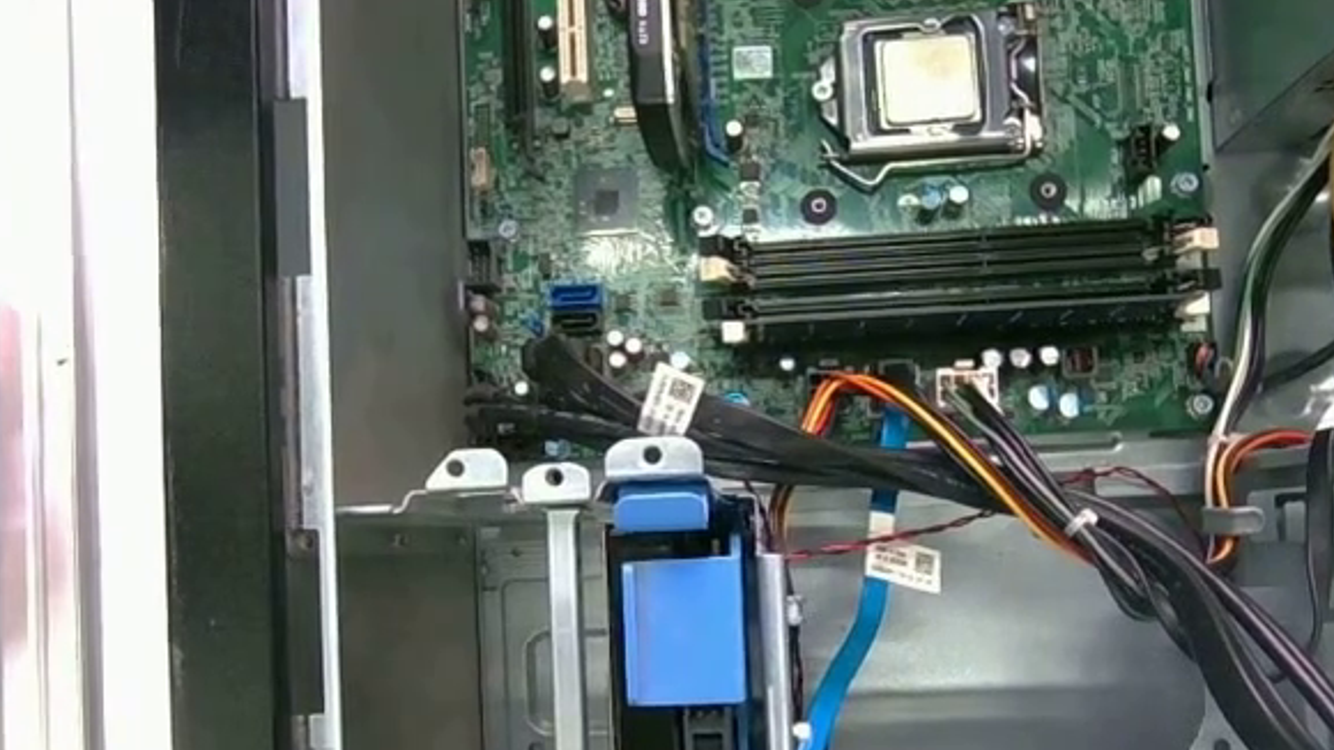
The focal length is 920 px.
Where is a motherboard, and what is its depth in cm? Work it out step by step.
Position in the image: (767, 166)
Edge pixels: (468, 188), (1206, 188)
Size in the image = 1206 - 468 = 738 px
True size ≈ 24.4 cm
Distance from the camera = focal length * true size / size in the image = 920 * 24.4 / 738 = 30.4 cm
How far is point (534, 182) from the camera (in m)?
0.31
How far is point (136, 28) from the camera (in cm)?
34.9
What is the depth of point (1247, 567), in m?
0.26
